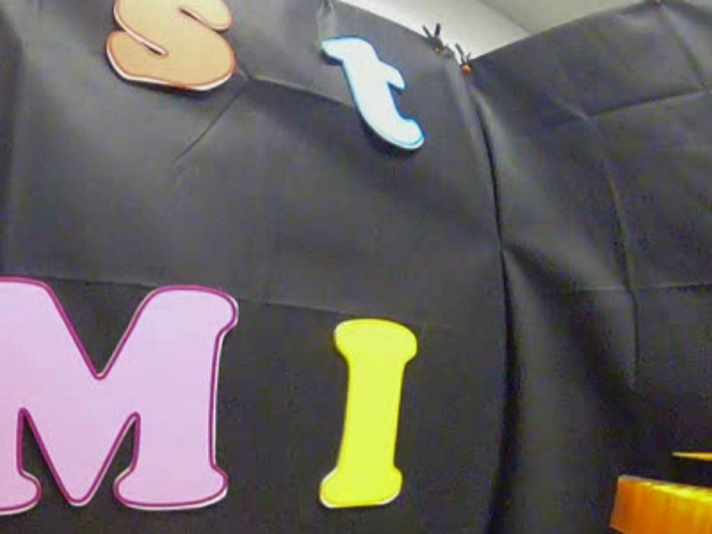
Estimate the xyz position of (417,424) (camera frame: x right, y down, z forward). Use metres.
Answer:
(0.109, 0.268, 0.895)

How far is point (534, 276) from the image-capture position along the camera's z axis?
1.143 meters

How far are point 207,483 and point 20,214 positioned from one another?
1.439 feet

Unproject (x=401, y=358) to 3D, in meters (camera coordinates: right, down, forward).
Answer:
(0.072, 0.151, 0.883)

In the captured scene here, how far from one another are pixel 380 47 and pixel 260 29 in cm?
30.6

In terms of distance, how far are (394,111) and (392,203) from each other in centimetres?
24.2

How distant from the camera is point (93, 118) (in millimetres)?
685

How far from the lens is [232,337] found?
2.356ft

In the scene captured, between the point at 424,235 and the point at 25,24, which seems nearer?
the point at 25,24

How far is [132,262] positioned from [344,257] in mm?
331

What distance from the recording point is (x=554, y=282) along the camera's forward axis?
3.686ft

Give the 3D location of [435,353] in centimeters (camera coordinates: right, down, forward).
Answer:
(13.6, 14.9, 94.8)

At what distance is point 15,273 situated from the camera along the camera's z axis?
56.6cm

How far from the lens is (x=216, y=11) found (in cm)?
88.9

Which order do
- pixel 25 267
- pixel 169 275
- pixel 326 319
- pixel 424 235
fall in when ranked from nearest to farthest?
pixel 25 267, pixel 169 275, pixel 326 319, pixel 424 235

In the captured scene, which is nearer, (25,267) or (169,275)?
(25,267)

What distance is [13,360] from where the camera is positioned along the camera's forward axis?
53.7 cm

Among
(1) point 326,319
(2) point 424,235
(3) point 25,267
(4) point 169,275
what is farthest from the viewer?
(2) point 424,235

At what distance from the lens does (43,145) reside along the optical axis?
629 millimetres

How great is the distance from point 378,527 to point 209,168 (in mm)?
645

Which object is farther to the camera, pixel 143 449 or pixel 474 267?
pixel 474 267

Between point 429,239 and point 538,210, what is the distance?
346 millimetres

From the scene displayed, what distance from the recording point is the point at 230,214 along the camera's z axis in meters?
0.770
